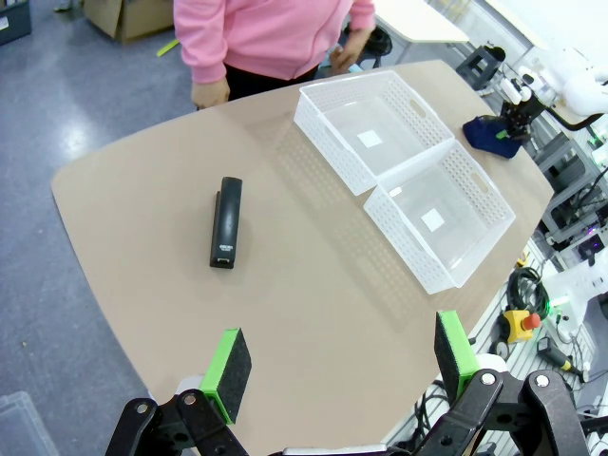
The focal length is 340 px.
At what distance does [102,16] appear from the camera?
159.2 centimetres

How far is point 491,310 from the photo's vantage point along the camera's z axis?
78.0cm

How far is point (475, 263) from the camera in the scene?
53.9 centimetres

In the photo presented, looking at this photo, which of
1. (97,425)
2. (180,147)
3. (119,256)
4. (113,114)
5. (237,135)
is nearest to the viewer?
(119,256)

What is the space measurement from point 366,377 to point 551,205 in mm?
2555

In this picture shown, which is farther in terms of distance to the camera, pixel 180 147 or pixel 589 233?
pixel 589 233

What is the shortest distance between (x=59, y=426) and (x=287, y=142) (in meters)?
1.246

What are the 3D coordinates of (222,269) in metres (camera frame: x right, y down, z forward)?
(-0.111, 0.049, 0.457)

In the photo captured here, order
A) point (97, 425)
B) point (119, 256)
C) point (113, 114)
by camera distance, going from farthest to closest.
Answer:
point (113, 114)
point (97, 425)
point (119, 256)

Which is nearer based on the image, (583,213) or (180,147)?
(180,147)

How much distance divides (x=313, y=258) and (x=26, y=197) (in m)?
1.461

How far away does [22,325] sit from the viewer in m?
0.978

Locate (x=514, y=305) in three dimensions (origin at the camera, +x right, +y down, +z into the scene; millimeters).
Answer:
(572, 198, 808)

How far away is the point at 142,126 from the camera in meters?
1.577

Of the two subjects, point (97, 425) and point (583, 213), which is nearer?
point (97, 425)

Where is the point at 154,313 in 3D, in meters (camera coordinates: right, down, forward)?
(-0.190, 0.101, 0.399)

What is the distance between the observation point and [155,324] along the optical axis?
0.393 metres

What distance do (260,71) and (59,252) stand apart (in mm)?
1092

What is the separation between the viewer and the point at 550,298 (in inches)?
32.35

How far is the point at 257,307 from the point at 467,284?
1.317ft

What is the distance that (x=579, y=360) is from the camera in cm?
81.5

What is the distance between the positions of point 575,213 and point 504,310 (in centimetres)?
213.7

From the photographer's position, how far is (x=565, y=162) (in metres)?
2.345
